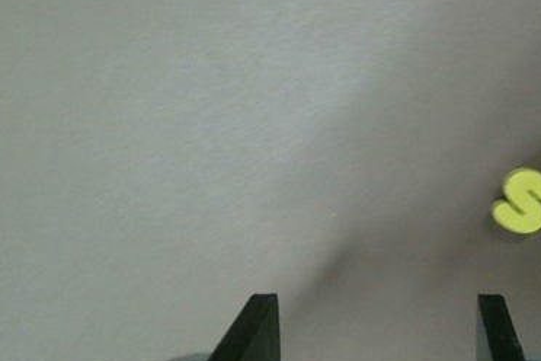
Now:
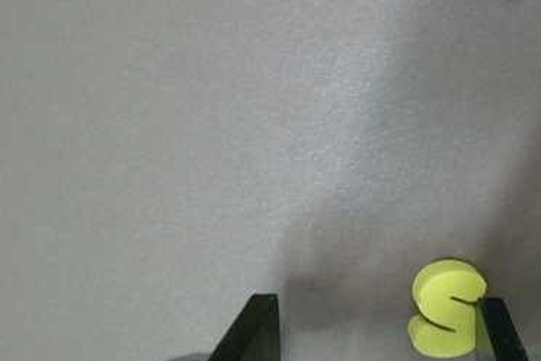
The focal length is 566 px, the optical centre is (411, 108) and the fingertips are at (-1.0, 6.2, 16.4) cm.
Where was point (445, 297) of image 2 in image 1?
[523, 189]
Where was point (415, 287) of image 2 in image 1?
[504, 179]
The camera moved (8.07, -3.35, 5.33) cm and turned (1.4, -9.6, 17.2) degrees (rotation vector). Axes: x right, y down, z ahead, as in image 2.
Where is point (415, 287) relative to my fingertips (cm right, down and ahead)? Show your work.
Same point in image 1: (504, 179)
Lens distortion: small
Without the rotation = (504, 179) rotated by (-1.4, 9.6, -17.2) degrees = (624, 150)
Parallax in x = 624 - 415 = 209 px
Pixels from centre = 624 - 411 = 213 px
Depth = (focal length * move right - pixels from centre * move ahead) / parallax = (566 * 8.07 - 213 * 5.33) / 209 = (4567.62 - 1135.29) / 209 = 3432.33 / 209 = 16.4 cm
Right of the camera = (x - centre x) * depth / focal length = (415 - 411) * 16.4 / 566 = 0.1 cm
Down from the camera = (y - centre y) * depth / focal length = (287 - 108) * 16.4 / 566 = 5.2 cm
From the fingertips = (right, down, depth) - fingertips = (0.1, 5.2, 16.4) - (-1.0, 6.2, 16.4) = (1.1, -1.0, 0.0) cm
Between the fingers? yes
